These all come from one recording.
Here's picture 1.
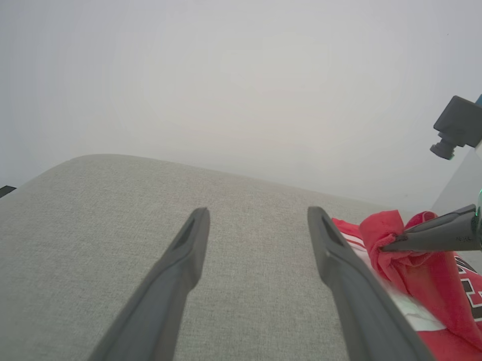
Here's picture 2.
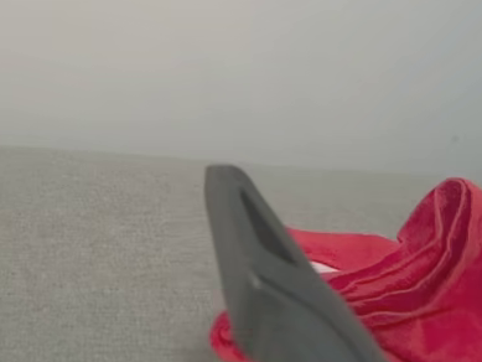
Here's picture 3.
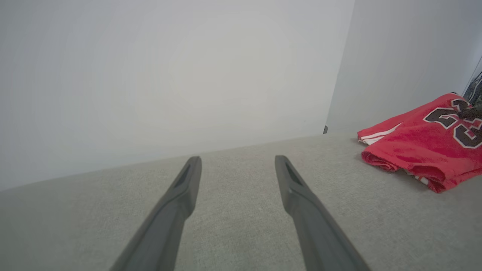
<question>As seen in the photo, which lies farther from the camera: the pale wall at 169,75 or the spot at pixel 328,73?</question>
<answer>the spot at pixel 328,73</answer>
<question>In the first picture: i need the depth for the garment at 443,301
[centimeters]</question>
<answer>around 22.7 cm</answer>
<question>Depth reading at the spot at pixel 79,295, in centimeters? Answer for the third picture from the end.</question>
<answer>around 22.3 cm</answer>
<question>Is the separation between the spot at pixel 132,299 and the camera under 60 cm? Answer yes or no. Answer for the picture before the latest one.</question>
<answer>yes</answer>
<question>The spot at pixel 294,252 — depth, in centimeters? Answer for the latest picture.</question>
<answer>around 18.4 cm</answer>
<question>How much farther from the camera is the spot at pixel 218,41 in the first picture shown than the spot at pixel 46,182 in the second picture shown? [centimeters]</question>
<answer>15.5 cm</answer>
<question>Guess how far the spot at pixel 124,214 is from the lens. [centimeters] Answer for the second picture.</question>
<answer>around 40.9 cm</answer>
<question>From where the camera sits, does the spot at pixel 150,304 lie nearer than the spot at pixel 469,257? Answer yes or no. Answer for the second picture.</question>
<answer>no</answer>
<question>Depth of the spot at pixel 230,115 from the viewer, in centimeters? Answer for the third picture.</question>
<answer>around 60.9 cm</answer>
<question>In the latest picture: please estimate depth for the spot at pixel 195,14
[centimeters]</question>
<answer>around 44.9 cm</answer>
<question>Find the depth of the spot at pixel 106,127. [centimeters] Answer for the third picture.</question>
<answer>around 51.1 cm</answer>
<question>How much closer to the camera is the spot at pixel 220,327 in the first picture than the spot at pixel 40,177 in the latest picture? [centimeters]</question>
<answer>29.5 cm</answer>
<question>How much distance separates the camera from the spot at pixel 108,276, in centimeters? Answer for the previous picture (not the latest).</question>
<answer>around 34.5 cm</answer>
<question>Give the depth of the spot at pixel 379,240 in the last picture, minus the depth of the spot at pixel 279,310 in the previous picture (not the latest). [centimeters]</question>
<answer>11.1 cm</answer>
